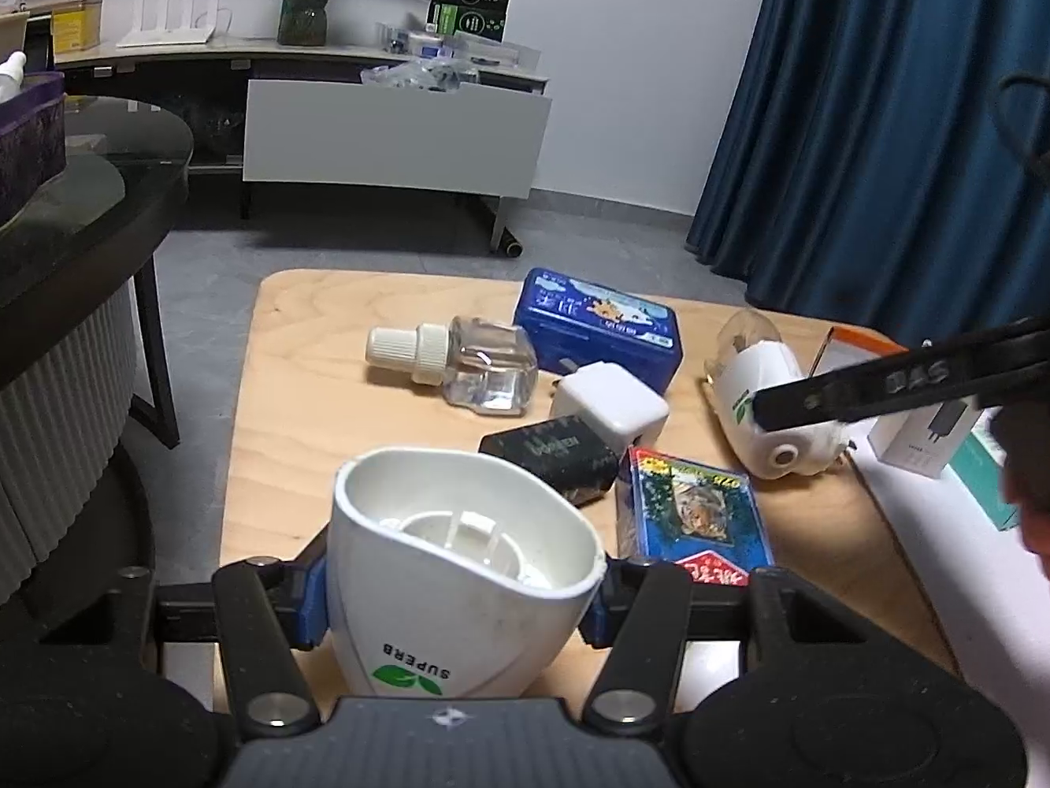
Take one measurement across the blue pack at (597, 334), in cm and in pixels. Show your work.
Physical span ≈ 9.0 cm
Edges: (515, 310), (680, 360)
Apparent span = √((680 - 515)² + (360 - 310)²) = 172 px
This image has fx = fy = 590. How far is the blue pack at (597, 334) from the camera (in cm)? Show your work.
Distance = focal length · physical span / apparent span = 590 · 9.0 / 172 = 30.9 cm
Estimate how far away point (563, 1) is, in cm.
133.5
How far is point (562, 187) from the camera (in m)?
1.741
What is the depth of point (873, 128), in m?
1.040
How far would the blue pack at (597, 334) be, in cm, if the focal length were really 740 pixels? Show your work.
Distance = focal length · physical span / apparent span = 740 · 9.0 / 172 = 38.7 cm
